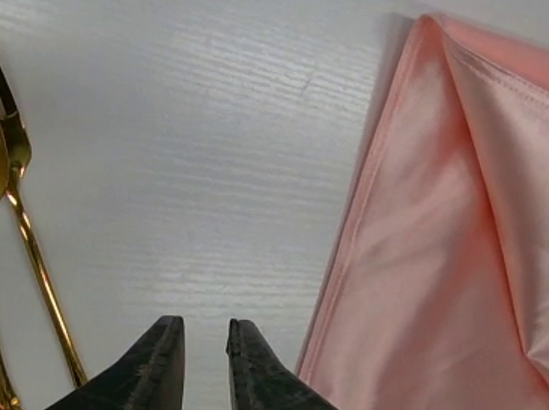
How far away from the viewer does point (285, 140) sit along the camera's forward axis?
25.8 cm

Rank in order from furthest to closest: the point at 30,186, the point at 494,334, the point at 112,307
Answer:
the point at 494,334 → the point at 112,307 → the point at 30,186

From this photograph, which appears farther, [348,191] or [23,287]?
[348,191]

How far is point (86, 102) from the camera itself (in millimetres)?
221

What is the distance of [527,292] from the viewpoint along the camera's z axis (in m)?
0.336

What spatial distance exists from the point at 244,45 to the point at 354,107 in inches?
2.27

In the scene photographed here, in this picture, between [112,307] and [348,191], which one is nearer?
[112,307]

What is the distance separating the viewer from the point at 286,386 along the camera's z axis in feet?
0.310

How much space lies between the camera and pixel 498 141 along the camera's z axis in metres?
0.300

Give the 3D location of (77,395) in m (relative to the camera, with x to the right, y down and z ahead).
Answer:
(-0.031, 0.030, 0.089)

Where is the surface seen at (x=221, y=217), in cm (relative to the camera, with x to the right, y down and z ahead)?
(-2.3, 0.6, 25.4)

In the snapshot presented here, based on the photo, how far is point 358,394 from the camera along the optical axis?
30.5cm

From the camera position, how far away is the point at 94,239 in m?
0.234

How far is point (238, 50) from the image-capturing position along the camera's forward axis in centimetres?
24.1

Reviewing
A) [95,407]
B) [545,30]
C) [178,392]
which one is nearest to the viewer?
[95,407]

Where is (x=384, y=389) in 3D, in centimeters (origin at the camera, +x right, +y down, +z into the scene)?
(5.9, 9.9, 31.2)

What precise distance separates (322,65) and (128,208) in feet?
0.333

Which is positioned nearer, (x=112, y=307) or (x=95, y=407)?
(x=95, y=407)

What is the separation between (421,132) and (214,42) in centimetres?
10.8

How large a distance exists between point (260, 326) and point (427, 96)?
131 mm

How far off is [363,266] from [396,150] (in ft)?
0.187

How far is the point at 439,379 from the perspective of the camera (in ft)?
1.071

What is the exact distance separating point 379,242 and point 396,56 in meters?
0.086
